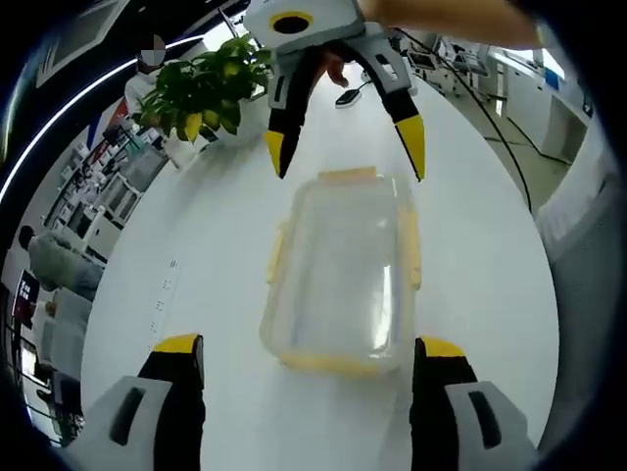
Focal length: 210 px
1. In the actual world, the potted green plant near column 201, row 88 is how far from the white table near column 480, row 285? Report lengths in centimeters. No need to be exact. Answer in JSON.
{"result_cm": 57}
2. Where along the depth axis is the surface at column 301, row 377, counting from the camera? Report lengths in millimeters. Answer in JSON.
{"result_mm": 175}
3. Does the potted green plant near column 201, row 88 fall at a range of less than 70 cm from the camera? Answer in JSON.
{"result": true}
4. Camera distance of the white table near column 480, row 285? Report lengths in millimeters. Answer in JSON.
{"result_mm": 159}
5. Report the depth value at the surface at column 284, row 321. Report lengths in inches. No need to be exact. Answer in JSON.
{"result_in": 8}
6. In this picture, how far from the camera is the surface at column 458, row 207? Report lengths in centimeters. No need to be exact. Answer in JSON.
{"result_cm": 21}
